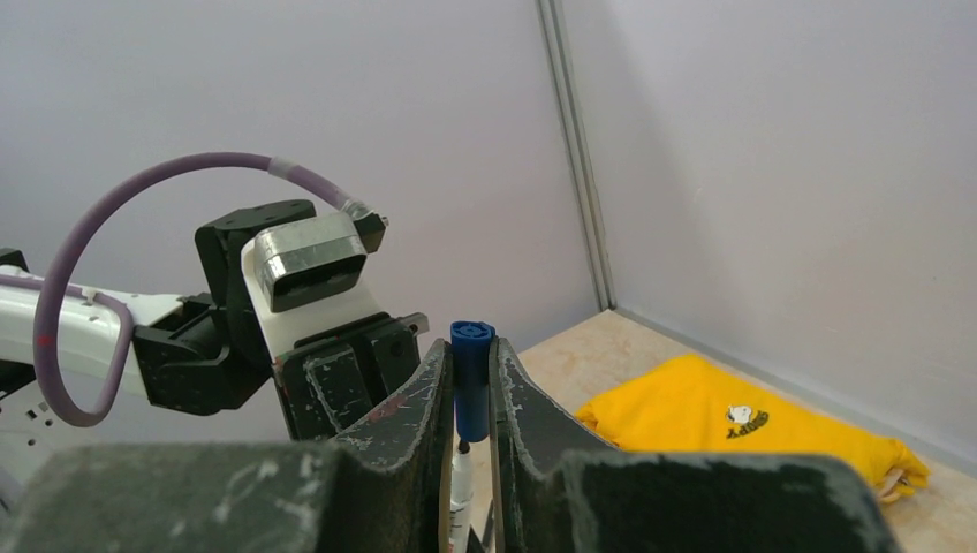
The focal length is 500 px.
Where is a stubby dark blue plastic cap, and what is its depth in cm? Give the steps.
Location: (472, 334)
Edge pixels: (472, 323), (472, 441)
Size in the image = 441 - 323 = 118 px
True size: about 3.4 cm
Depth = focal length * true size / size in the image = 500 * 3.4 / 118 = 14.4 cm
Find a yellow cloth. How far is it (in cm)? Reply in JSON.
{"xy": [687, 408], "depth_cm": 58.9}
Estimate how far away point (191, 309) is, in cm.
34.7
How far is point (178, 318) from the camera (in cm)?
33.9
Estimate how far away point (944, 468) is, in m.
0.509
